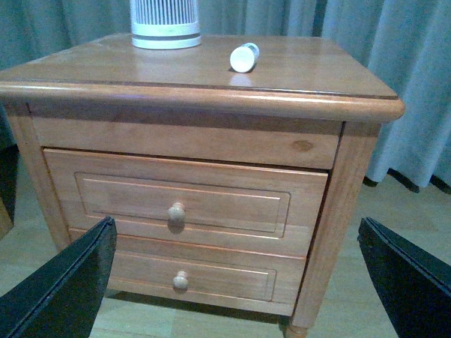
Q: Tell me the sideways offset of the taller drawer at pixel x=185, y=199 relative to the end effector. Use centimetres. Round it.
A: Left 4 cm.
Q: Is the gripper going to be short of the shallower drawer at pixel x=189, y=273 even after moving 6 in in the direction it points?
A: Yes.
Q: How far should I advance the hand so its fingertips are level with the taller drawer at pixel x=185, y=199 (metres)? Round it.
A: 0.26 m.
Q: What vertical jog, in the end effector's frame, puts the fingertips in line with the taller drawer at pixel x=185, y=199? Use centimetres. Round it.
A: Down 18 cm.
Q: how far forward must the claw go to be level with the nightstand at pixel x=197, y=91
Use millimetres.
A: 237 mm.
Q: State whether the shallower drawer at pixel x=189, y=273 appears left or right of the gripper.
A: Left.
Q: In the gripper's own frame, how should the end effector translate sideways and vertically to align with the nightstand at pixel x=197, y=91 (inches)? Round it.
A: Left 1 in, down 1 in.
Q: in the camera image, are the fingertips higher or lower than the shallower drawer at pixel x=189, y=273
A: Higher.
